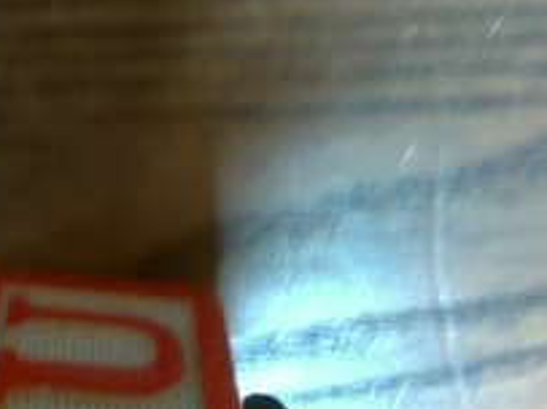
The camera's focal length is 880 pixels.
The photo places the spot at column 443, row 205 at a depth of 11 cm.
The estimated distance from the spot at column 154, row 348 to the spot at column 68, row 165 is 2 cm.
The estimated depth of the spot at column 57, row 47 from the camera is 9 cm.
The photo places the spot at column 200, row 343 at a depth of 9 cm.
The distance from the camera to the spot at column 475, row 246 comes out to 11 cm.
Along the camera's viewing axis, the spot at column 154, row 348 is 9 cm out.
